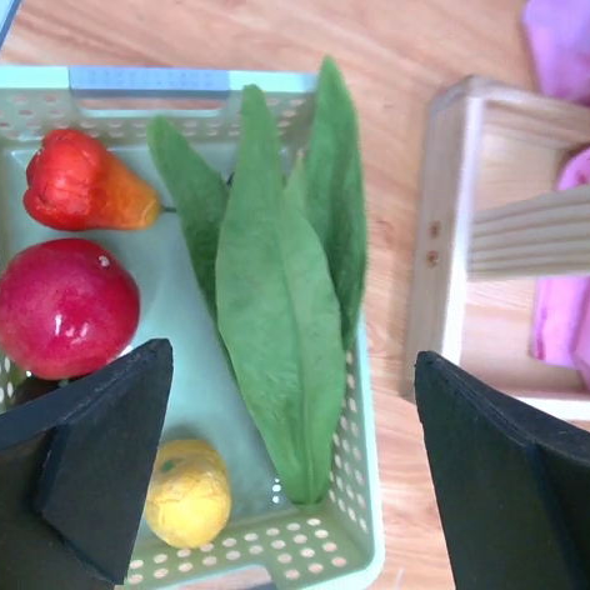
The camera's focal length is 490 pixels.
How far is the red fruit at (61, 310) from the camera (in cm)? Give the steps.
Real size ≈ 7.4 cm
Edges: (13, 359), (114, 258)
Size in the image = √((114 − 13)² + (359 − 258)²) = 143 px
Distance = focal length × real size / size in the image = 490 × 7.4 / 143 = 25.4 cm
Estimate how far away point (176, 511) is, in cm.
27.8
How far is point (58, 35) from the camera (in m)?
0.314
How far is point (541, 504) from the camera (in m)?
0.071
